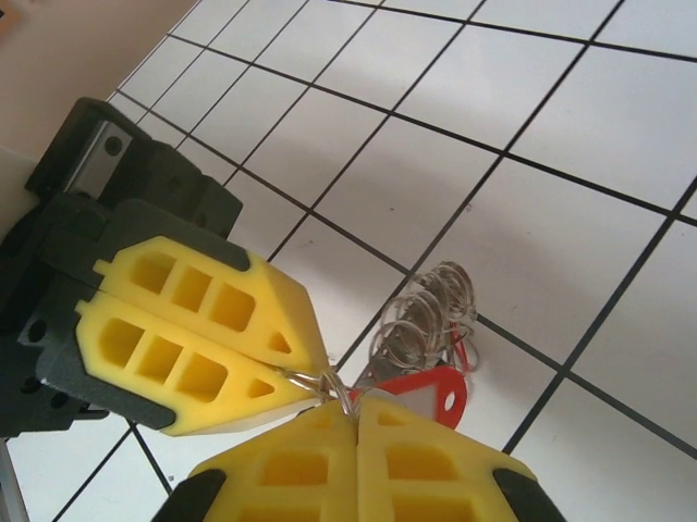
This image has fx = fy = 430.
What's the depth to point [672, 417]? Measure in centimeters. Digits only.

18.6

Compute the depth of point [236, 297] in camera coordinates. Measure in centimeters. Digits only.

11.5

Do you think point [251, 288] or point [598, 247] is closer to the camera?

point [251, 288]

Of the two, point [427, 28] and point [391, 173], which is closest to the camera?

point [391, 173]

How far is point [330, 174] from me, looking through this camera? Measure in centimeters. Digits only.

33.3

Between point [330, 174] and point [598, 247], how far is it? Measure in centimeters. Digits only.

19.0

